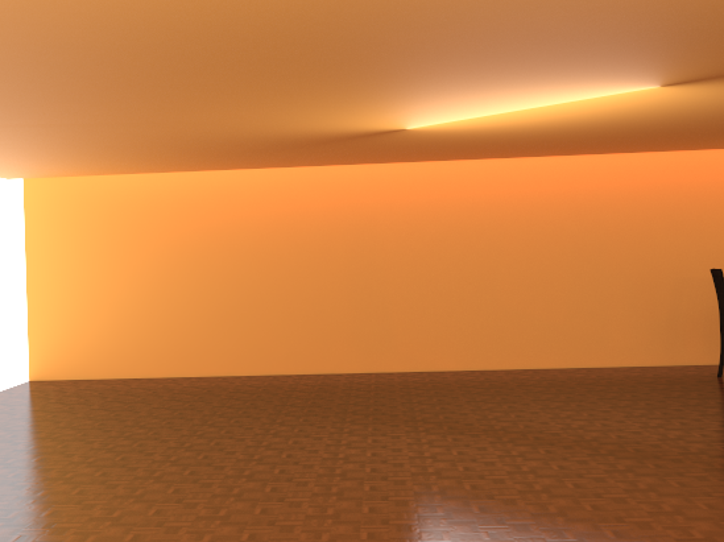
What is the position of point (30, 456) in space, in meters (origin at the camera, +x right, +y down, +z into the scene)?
(-1.71, 0.96, 5.95)

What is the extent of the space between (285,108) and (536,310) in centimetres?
463

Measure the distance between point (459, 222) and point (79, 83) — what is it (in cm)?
557

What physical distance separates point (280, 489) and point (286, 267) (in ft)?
16.3

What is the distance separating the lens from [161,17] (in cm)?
344

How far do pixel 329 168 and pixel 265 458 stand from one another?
4432 mm

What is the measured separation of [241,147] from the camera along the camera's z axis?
24.7 feet

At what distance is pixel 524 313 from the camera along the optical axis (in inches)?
387

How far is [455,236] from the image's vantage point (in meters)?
9.82

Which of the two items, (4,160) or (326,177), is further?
(326,177)

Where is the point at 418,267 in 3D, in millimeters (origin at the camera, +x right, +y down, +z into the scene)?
(466, -35, 9825)

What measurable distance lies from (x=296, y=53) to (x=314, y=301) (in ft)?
19.0

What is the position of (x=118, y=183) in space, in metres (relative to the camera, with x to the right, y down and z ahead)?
(-2.09, -0.74, 9.86)

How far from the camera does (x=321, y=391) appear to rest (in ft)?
28.3

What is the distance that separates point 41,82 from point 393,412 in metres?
3.58

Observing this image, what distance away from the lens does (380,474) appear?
17.4 feet

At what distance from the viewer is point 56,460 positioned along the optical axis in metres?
5.81

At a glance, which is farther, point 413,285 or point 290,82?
point 413,285

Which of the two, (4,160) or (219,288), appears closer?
(4,160)

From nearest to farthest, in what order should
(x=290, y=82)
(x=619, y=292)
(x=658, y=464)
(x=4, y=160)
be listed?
(x=290, y=82) < (x=658, y=464) < (x=4, y=160) < (x=619, y=292)

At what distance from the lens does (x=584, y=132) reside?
297 inches

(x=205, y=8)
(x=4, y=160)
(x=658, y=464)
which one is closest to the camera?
(x=205, y=8)

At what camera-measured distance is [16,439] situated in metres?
6.55
